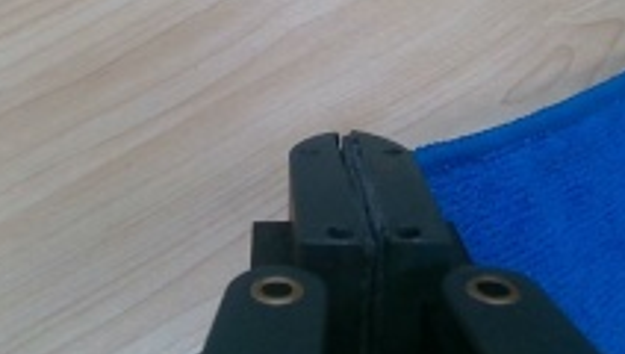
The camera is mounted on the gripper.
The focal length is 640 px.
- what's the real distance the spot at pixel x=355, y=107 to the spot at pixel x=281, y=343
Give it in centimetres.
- 15.5cm
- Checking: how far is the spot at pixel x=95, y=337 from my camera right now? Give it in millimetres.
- 173mm
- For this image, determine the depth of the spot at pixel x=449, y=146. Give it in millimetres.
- 203mm
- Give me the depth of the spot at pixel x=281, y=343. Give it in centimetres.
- 6.4cm
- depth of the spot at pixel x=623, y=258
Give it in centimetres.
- 19.1cm
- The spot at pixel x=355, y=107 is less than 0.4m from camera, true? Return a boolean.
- True
